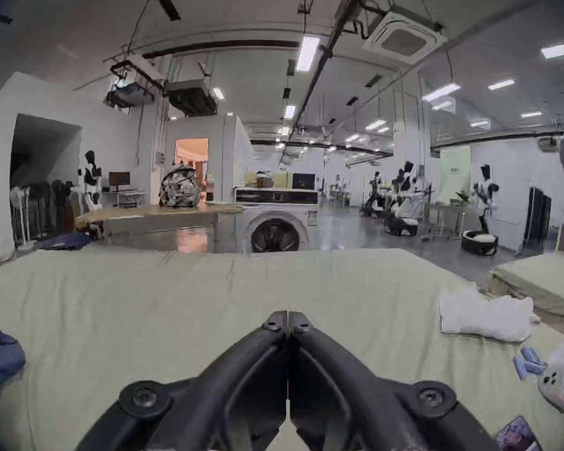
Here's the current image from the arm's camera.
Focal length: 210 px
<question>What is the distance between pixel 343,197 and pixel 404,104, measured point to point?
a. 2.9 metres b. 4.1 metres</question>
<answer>b</answer>
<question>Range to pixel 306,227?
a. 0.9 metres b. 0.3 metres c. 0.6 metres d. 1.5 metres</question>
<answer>d</answer>
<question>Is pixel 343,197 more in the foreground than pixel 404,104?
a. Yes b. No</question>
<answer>b</answer>
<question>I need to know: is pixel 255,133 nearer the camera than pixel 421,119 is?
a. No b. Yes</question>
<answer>a</answer>
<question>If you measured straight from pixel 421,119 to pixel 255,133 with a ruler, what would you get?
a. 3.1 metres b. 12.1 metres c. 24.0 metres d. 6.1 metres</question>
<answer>d</answer>
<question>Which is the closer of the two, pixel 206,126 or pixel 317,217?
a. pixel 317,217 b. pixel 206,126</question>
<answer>a</answer>
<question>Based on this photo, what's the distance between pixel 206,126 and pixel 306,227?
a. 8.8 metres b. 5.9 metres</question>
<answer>b</answer>
